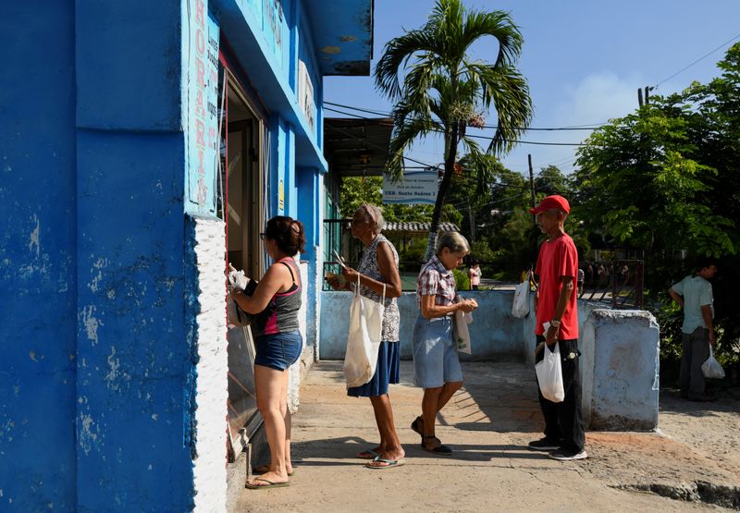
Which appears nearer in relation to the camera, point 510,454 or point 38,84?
point 38,84

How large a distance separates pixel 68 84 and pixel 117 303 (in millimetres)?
955

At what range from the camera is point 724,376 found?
769 cm

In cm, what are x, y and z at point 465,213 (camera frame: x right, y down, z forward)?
(844, -375, 5872)

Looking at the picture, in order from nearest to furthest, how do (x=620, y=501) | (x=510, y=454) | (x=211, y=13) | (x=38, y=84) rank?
(x=38, y=84) < (x=211, y=13) < (x=620, y=501) < (x=510, y=454)

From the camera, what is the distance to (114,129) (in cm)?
277

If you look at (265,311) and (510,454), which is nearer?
(265,311)

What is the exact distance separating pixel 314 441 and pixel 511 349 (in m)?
5.17

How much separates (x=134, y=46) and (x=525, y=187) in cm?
4746

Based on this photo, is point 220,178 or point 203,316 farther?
point 220,178

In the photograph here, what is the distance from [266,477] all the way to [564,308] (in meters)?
2.33

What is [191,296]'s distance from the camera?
280 centimetres

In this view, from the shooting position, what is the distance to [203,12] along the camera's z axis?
3.06 meters

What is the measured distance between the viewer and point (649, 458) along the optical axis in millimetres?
4949

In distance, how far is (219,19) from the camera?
3.63m

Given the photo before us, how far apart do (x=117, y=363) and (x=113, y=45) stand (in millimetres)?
1325

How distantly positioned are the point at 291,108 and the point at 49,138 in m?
3.11

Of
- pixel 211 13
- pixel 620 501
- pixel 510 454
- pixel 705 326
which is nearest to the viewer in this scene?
pixel 211 13

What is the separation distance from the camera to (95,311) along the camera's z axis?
110 inches

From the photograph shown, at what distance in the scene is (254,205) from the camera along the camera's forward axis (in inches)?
219

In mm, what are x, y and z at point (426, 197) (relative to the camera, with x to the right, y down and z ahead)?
(1124, -1170, 13156)

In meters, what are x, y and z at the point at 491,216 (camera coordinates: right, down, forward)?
(10.51, -3.44, 57.53)

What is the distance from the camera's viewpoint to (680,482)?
14.5 feet
